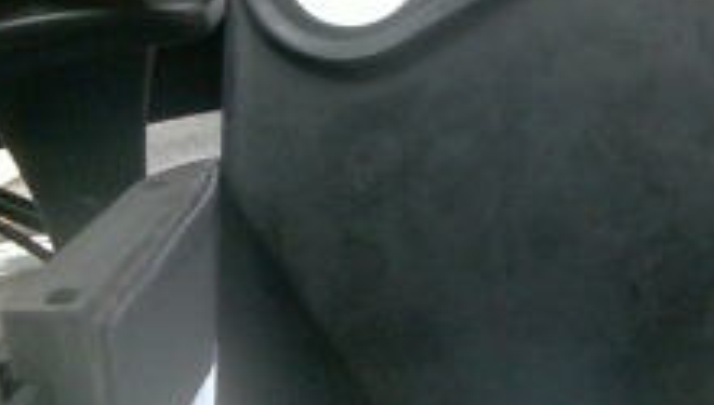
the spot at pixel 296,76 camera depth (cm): 8
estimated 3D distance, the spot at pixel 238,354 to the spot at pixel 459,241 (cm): 3
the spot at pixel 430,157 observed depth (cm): 8
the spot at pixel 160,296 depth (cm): 7
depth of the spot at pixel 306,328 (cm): 8
